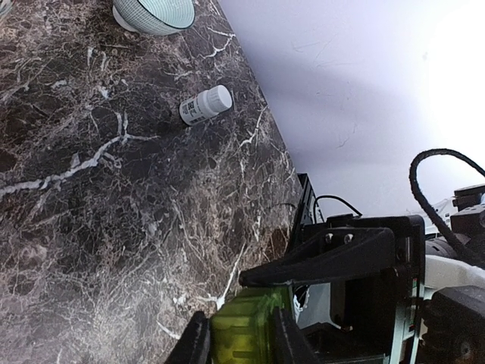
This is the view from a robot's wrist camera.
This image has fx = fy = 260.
Operator: Move the jaws to point at the white labelled bottle at 213,101: how far each way (centimetres)? A rough figure will do. Digits only. Count right and down as positive.
Robot: (-3, -6)
Operator: What is the Euclidean distance from the gripper fingertips to the ribbed bowl at 152,17 (centimetres)? A rough figure will do. Digits only.
Robot: 25
Operator: Please report the distance between the lens and the white labelled bottle at 213,101. [centimetres] A rough figure will do. Digits only.
Robot: 28
